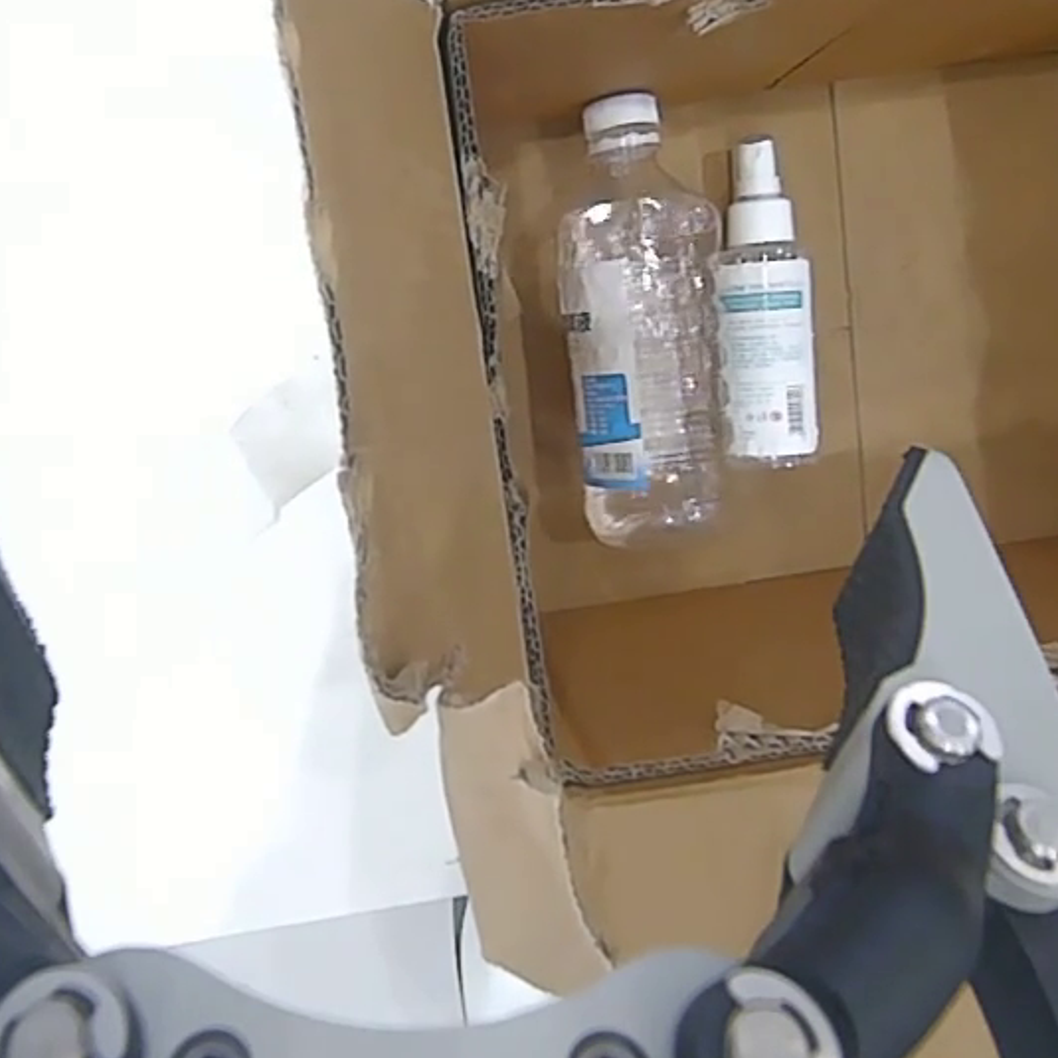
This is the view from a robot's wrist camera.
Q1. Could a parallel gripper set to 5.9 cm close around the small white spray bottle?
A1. Yes.

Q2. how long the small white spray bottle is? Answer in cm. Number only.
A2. 13.9

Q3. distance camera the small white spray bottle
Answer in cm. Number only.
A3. 39.0

